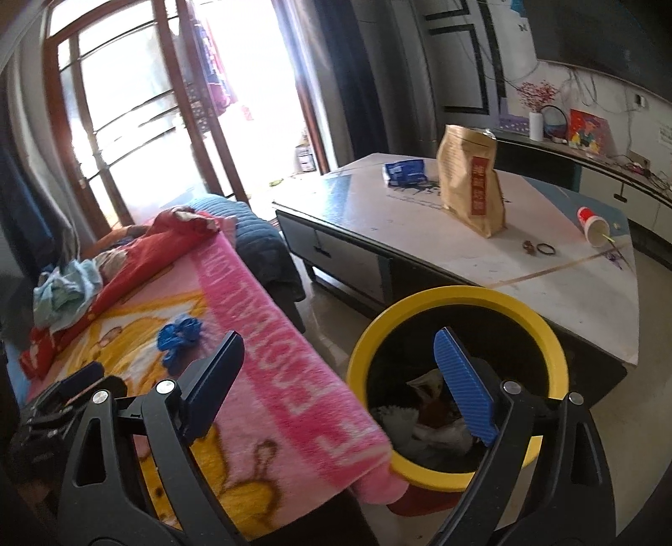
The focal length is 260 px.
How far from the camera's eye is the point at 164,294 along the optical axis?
0.423m

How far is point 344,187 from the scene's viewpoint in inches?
40.25

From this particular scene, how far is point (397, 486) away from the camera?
7.98 inches

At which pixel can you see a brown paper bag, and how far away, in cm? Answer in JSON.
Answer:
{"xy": [473, 189], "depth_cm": 51.6}

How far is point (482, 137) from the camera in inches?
17.77

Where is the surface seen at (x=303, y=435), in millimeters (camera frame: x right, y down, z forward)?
(-28, 145, 189)

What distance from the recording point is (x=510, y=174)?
817mm

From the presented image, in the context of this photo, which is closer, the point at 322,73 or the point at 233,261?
the point at 233,261

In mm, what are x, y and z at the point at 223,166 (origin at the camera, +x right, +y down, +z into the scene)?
(-764, -681, 1548)

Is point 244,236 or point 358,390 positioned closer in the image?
point 358,390

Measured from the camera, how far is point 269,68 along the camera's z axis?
1871mm

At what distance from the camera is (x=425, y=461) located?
0.327 metres

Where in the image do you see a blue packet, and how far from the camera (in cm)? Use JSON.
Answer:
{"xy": [405, 172], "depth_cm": 88.8}

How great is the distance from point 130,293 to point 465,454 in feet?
2.487

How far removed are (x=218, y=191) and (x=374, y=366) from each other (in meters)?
1.611

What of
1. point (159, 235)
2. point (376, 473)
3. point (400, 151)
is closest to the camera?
point (376, 473)

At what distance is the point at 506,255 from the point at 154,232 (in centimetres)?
92.6

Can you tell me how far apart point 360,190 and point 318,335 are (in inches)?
23.28

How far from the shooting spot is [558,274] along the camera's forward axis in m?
0.398

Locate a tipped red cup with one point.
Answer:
(592,223)

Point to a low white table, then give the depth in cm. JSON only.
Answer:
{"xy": [525, 261], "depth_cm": 45.8}
